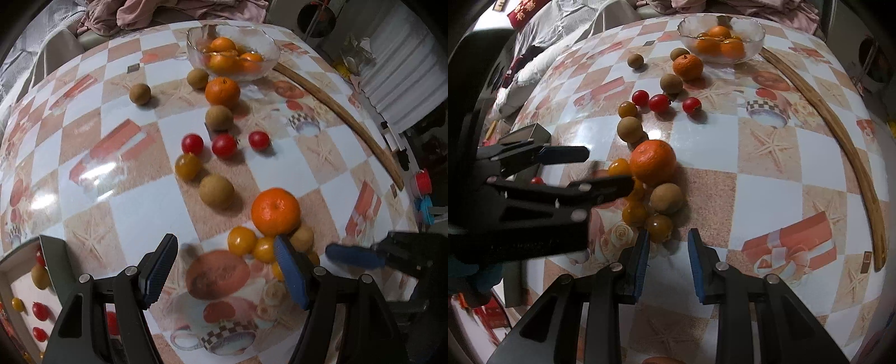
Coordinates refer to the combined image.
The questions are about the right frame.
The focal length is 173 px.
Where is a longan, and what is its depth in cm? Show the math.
Location: (666, 198)
Edges: (651, 208), (682, 191)
Apparent size = √((682 − 651)² + (208 − 191)²) = 35 px
True size ≈ 2.6 cm
Depth = focal length × true size / apparent size = 173 × 2.6 / 35 = 12.9 cm
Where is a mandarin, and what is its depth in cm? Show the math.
Location: (653, 162)
Edges: (631, 171), (675, 153)
Apparent size = √((675 − 631)² + (171 − 153)²) = 48 px
True size ≈ 3.6 cm
Depth = focal length × true size / apparent size = 173 × 3.6 / 48 = 13.0 cm
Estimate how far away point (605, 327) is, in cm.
4.2
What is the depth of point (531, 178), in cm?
19.6
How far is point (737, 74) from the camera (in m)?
0.170
